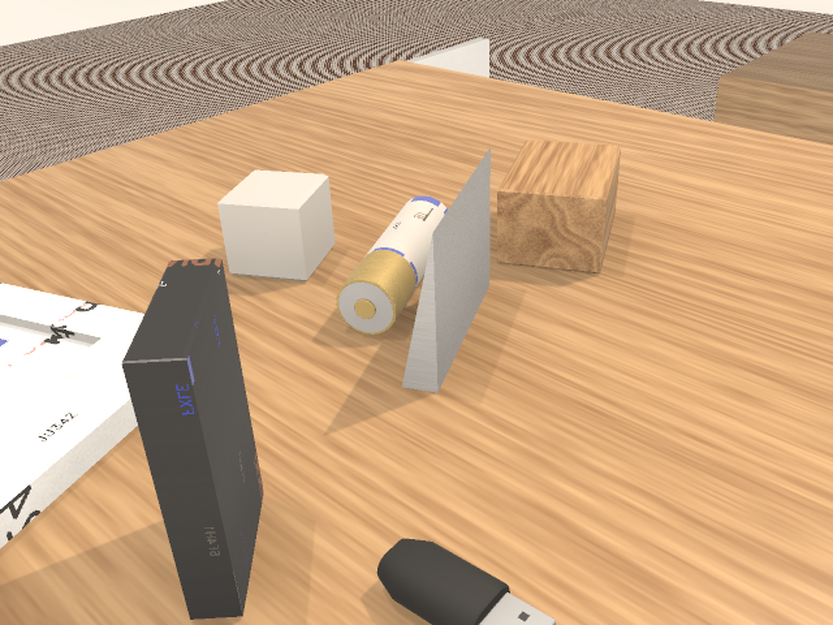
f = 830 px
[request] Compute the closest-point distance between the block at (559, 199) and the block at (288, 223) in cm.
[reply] 7 cm
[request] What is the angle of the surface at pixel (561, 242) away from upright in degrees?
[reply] 0 deg
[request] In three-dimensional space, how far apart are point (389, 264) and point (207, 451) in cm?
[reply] 13 cm
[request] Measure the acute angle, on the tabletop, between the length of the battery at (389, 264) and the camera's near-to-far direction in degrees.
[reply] 19 deg
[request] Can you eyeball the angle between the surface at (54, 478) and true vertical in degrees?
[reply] 0 deg
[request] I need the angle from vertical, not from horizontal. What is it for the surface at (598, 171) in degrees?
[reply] 90 deg
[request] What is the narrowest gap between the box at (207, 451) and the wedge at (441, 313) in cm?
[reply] 6 cm
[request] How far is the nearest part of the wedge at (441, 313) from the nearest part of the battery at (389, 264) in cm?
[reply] 1 cm
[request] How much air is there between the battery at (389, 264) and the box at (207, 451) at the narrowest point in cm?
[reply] 8 cm
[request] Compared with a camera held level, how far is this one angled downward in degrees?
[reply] 31 deg
